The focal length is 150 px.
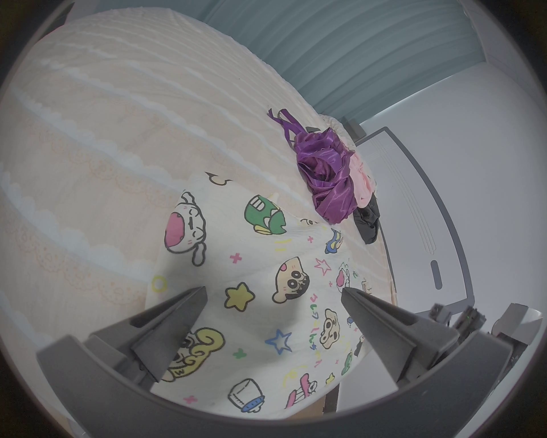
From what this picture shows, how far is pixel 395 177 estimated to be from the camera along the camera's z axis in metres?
0.852

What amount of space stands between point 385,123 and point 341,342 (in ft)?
5.613

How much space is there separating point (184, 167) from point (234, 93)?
0.233 metres

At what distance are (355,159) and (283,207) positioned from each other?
396 mm

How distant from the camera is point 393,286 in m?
0.625

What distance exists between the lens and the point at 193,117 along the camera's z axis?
0.149 m

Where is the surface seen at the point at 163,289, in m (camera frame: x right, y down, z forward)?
(-0.075, 0.048, 0.081)

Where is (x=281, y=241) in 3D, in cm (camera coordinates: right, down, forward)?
(0.7, 2.1, 13.4)

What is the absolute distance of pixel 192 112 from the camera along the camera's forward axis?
15.0 centimetres

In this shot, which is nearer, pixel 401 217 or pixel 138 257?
pixel 138 257

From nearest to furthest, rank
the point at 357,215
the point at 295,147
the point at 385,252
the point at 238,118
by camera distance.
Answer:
the point at 238,118, the point at 295,147, the point at 357,215, the point at 385,252

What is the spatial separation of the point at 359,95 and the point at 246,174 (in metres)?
1.692

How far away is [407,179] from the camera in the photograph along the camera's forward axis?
778mm

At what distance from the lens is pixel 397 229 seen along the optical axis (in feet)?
2.436

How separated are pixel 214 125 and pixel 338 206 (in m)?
0.251

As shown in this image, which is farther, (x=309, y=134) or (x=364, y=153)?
(x=364, y=153)

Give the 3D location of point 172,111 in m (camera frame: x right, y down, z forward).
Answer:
(-0.119, -0.127, 0.129)

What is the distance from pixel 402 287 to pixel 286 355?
2.933 feet

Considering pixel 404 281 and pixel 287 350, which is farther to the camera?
pixel 404 281

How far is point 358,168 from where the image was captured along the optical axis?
0.410m

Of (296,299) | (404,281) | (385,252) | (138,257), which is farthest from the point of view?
(385,252)

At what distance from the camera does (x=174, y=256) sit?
0.304 ft

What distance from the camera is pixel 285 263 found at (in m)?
0.130
